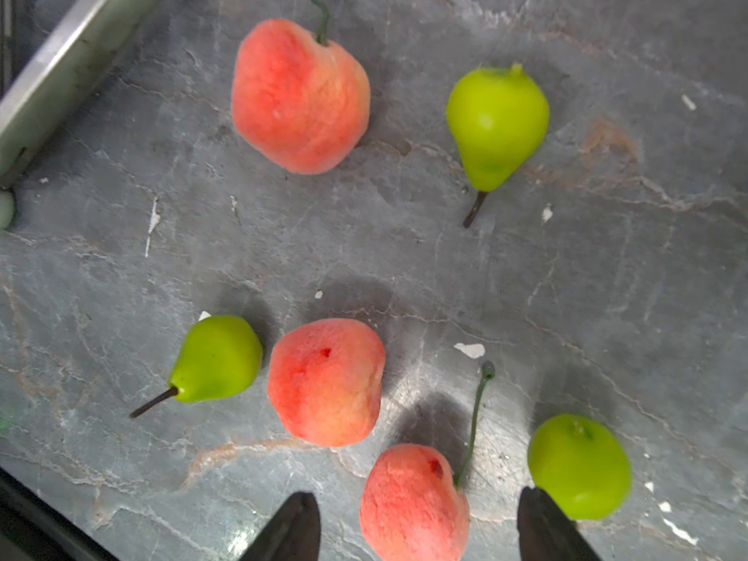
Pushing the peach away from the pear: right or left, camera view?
left
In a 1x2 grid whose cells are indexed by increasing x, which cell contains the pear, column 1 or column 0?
column 1
